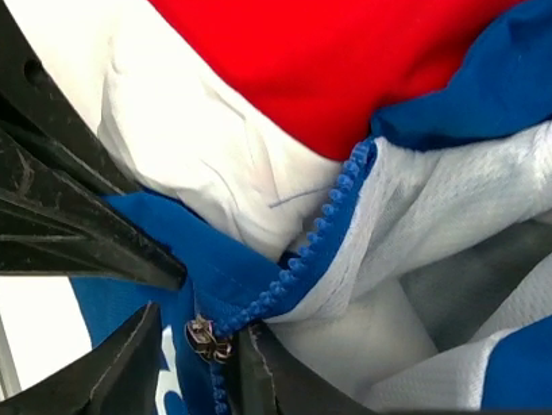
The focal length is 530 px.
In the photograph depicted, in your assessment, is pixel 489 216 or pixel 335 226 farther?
pixel 489 216

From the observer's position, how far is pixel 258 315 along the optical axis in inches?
5.15

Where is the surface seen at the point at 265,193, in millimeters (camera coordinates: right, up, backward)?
(-3, 4, -148)

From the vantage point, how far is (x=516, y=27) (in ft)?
0.448

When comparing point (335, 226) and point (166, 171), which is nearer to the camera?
point (335, 226)

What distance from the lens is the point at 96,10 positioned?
11.18 inches

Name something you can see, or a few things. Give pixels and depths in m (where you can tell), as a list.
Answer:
- blue zipper teeth (312, 237)
- metal zipper slider (211, 338): 0.137 m

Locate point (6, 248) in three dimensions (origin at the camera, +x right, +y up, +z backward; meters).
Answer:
(-0.096, -0.014, -0.178)

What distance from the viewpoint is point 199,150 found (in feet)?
0.511

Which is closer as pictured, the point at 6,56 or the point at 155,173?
the point at 6,56

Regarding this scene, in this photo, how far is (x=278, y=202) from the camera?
148 mm

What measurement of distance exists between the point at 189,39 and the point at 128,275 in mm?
79

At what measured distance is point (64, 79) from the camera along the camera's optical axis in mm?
287

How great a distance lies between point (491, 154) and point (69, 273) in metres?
0.138

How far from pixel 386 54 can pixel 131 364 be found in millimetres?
93

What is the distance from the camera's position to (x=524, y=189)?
0.480 feet

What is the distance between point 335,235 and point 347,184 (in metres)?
0.013

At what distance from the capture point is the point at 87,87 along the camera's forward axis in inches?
10.97
